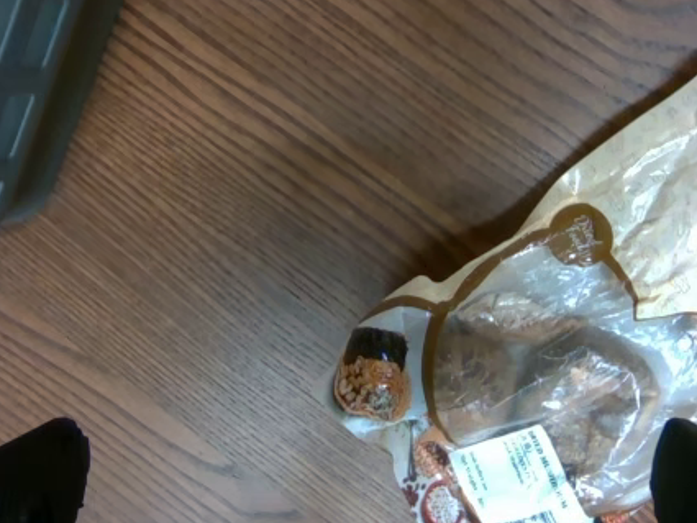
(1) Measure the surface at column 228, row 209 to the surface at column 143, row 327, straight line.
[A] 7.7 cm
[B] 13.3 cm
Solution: [A]
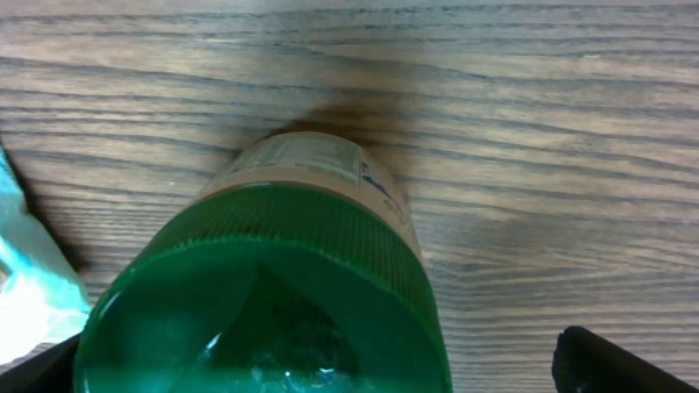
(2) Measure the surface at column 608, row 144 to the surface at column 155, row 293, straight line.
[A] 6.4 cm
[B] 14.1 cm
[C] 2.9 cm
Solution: [B]
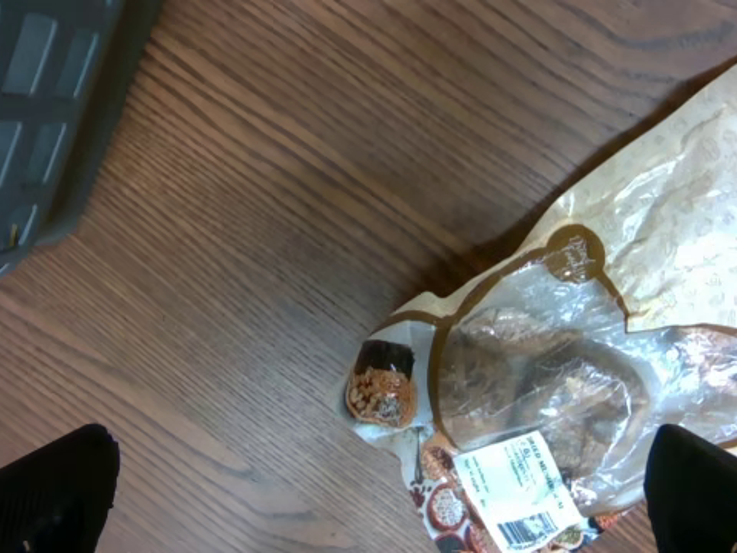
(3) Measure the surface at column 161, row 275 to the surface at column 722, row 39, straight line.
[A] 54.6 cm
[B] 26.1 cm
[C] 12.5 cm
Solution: [B]
